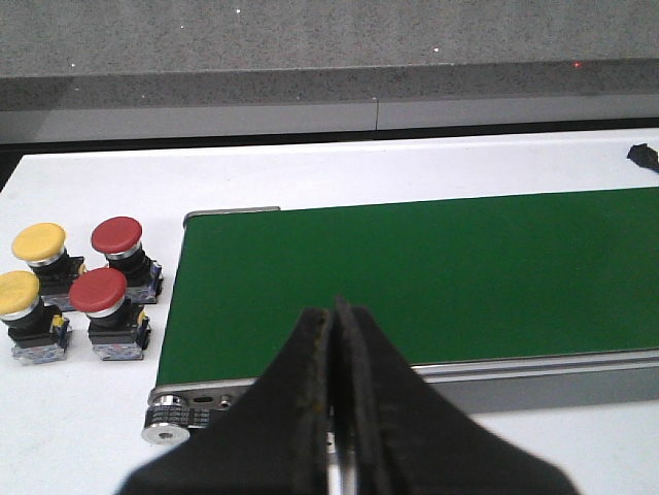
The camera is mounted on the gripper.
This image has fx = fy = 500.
Q1. How wide does the hand have to open to take the yellow button @ (39, 241), in inches? Answer in a sentence.
A1. I'd estimate 1.4 inches.

Q2. the red button @ (117, 234) how wide
In inches, please. Tell me briefly.
A2. About 1.4 inches, judging by the image.

Q3. distance from camera to the green conveyor belt @ (533, 273), in inches? Tell me briefly.
A3. Depth: 14.5 inches.

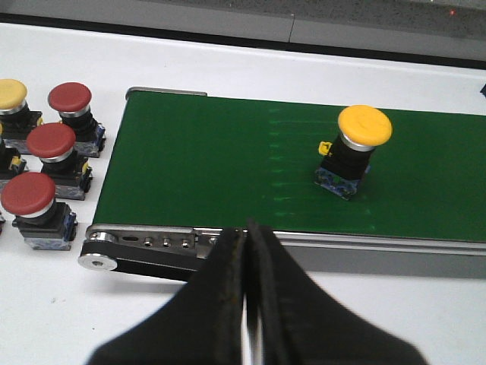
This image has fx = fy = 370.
Q4. distance from camera to the green conveyor belt @ (198, 161), in inches? Tell me briefly.
A4. Depth: 12.9 inches.

